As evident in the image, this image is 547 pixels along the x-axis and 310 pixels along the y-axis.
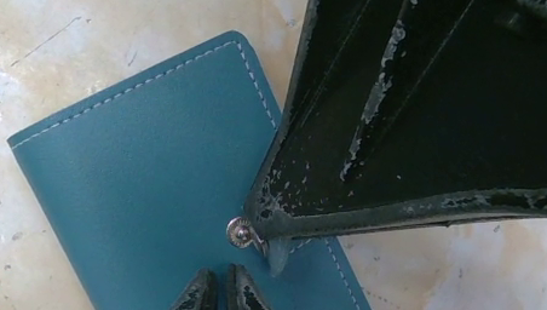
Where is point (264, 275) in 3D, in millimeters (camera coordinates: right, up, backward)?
(-3, -35, -148)

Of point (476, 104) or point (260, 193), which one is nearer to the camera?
point (476, 104)

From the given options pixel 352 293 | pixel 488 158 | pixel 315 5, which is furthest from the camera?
pixel 352 293

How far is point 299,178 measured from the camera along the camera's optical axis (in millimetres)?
125

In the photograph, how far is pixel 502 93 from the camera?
0.285 ft

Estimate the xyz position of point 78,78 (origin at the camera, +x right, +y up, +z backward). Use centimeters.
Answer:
(-5.9, 2.3, -15.6)

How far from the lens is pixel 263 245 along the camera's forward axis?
0.472ft

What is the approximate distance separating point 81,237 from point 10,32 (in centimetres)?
6.5

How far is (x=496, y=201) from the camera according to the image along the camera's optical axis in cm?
8.1

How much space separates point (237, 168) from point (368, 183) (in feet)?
0.15

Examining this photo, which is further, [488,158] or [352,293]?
[352,293]

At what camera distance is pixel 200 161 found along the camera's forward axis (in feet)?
0.47

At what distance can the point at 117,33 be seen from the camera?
6.30 inches

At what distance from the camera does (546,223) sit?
0.684ft

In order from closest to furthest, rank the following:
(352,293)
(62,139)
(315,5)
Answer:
(315,5) → (62,139) → (352,293)

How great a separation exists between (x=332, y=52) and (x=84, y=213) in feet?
0.25

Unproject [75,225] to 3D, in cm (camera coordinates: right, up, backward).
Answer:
(-5.3, -1.9, -13.6)

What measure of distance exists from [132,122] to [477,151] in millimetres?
86

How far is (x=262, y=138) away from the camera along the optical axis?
14.4 centimetres

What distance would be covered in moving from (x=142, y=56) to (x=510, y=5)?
0.11m

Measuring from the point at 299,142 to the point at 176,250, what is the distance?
0.05 meters

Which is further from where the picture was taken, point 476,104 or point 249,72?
point 249,72

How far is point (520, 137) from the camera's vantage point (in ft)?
0.27
